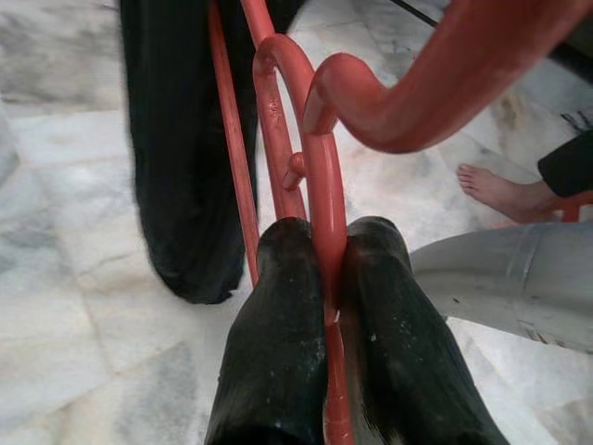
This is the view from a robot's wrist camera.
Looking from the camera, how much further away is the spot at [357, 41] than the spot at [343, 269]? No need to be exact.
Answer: Approximately 96cm.
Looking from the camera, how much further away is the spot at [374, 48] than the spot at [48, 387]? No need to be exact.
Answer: Approximately 41cm.
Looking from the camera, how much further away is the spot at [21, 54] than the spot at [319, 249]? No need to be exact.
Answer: Approximately 77cm.
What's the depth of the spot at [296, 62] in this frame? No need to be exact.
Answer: Approximately 10cm.
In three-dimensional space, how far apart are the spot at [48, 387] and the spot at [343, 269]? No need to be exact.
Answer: Approximately 76cm.
